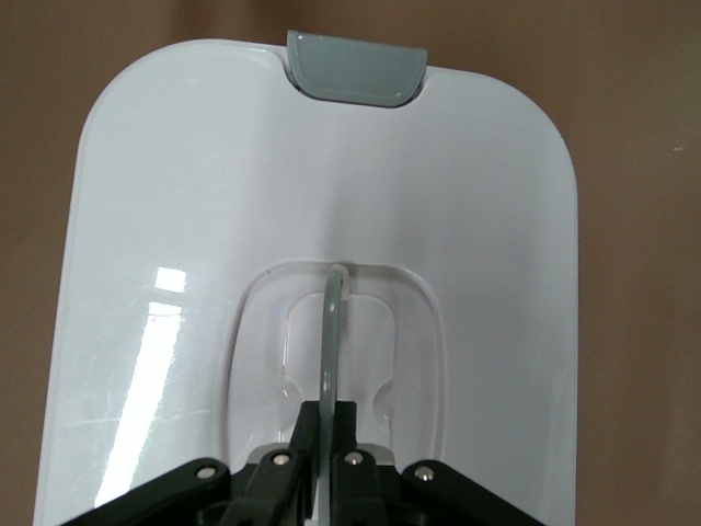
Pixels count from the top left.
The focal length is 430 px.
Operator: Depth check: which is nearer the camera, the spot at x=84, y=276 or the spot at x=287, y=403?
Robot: The spot at x=84, y=276
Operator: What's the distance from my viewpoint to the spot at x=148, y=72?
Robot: 17.1 centimeters
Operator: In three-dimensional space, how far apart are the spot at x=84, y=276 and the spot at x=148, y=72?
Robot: 8.6 centimeters
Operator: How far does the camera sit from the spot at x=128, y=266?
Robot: 17.1 centimeters
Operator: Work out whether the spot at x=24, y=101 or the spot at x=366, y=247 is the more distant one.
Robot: The spot at x=24, y=101
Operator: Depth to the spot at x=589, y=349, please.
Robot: 37.8 centimeters
